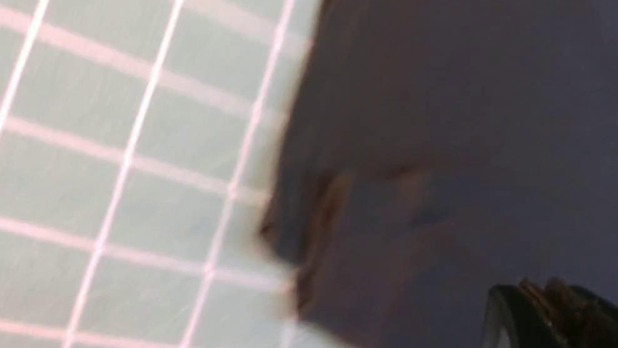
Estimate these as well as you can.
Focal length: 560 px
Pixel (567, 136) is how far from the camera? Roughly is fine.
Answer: approx. 13 inches
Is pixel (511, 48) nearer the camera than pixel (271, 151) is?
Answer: no
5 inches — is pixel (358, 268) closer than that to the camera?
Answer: no
